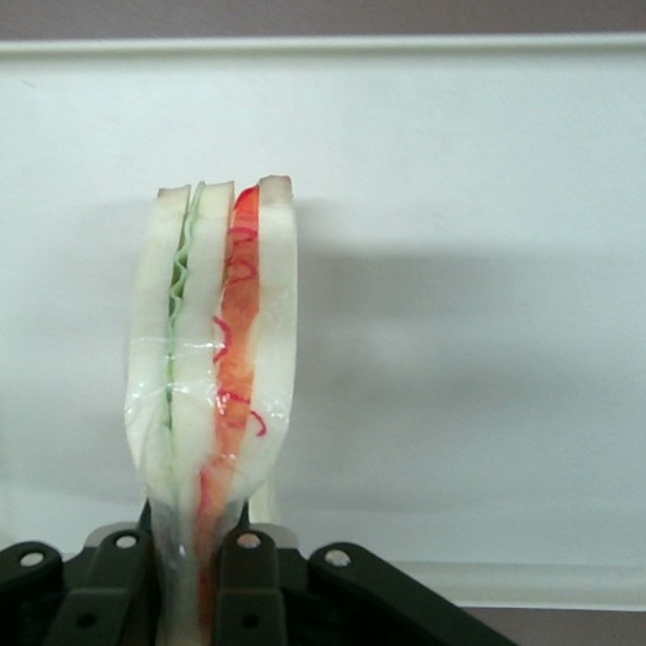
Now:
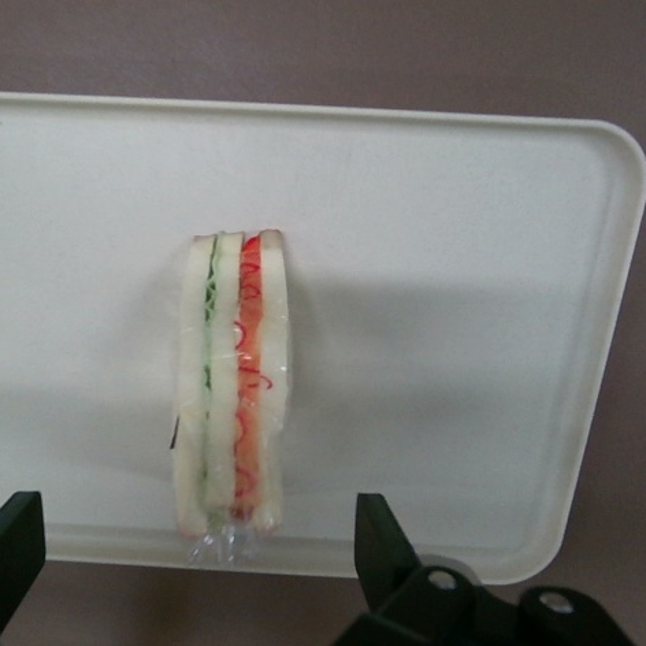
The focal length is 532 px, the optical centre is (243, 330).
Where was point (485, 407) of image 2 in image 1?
[625, 402]
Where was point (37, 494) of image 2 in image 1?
on the gripper
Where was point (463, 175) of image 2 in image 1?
[609, 117]
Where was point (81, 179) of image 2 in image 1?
[130, 149]
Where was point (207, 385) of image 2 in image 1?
moved
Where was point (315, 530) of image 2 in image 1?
[416, 551]
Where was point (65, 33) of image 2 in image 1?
out of view
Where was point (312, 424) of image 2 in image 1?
[414, 431]
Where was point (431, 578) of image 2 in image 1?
on the gripper
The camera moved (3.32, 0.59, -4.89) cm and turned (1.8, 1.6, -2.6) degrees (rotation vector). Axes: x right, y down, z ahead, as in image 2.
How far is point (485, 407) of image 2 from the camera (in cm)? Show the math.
Match in image 1: (625, 402)
Lens distortion: small
Corrected for the turn = (625, 402) rotated by (-1.8, -1.6, 2.6) degrees = (601, 434)
Shift in x = 601 - 485 = 116 px
Pixels from centre = 601 - 243 = 358 px
Depth = (focal length * move right - pixels from centre * move ahead) / shift = (532 * 3.32 - 358 * (-4.89)) / 116 = (1766.24 - (-1750.62)) / 116 = 3516.86 / 116 = 30.3 cm
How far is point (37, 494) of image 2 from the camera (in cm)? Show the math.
Match in image 1: it moves with the camera, so can't triangulate
Depth by eye ≈ 14.9 cm
